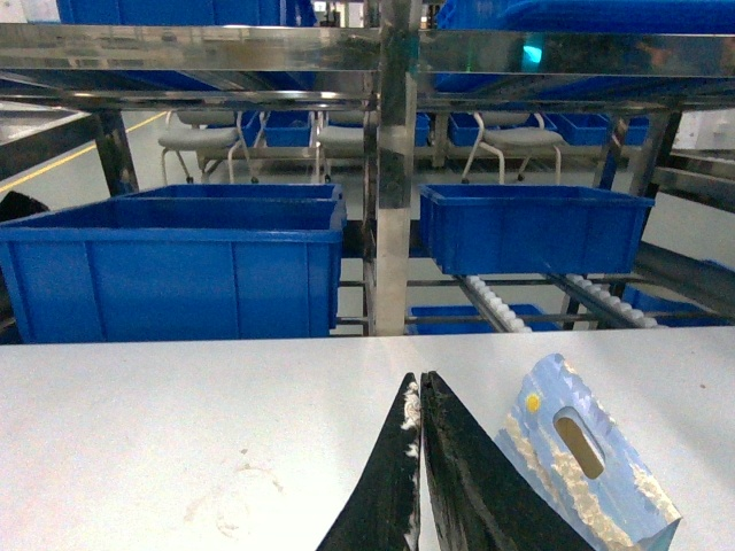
The straight-line distance between the flower gift bag at (x=580, y=465) and the white table at (x=171, y=436) is 37.0 centimeters.
Looking at the spot at pixel (x=694, y=173) and the white table at (x=171, y=436), the one further back is the spot at pixel (x=694, y=173).
The depth at the spot at pixel (x=176, y=437) is 44.5 centimeters.
Seen from the camera, the flower gift bag at (x=580, y=465) lies at a depth of 26.9 centimeters.
The spot at pixel (x=130, y=198) is at a depth of 93.7 centimeters.
